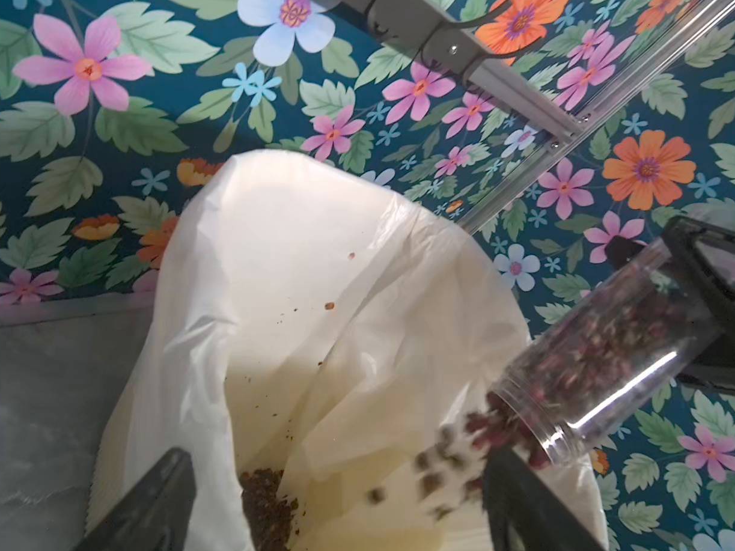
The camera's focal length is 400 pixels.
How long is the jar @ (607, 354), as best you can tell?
4.2 inches
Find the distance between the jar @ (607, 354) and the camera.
8.2 inches
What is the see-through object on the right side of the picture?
A clear jar or container
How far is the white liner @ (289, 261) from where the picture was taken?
11.7 inches
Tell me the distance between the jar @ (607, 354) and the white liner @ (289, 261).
8.0 inches
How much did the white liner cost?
Can't tell from the photo.
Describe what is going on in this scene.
A clear container held by a black gripper is tipped over, pouring dark reddish bits into a bin with a white liner. Some dark crumbs already lie inside the liner. Behind it is a dark teal surface patterned with colorful flowers and leaves.
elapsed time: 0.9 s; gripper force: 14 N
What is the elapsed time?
0.9 s
